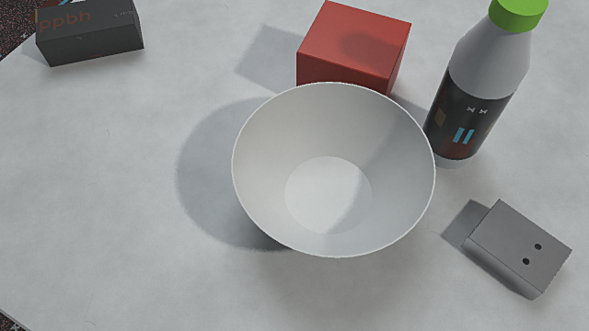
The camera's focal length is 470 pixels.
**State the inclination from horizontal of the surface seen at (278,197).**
48°

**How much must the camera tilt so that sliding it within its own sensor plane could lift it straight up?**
60°

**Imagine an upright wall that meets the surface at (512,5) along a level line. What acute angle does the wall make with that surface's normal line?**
1°

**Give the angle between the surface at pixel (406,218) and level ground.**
59°

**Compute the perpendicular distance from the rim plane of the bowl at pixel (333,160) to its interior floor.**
5.2 centimetres

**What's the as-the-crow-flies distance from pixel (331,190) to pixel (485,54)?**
15.3 centimetres

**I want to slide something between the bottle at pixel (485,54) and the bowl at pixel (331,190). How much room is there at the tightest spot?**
2.0 centimetres

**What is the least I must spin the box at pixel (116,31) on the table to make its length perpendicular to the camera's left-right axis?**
74°

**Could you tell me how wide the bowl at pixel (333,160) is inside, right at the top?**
14.2 centimetres

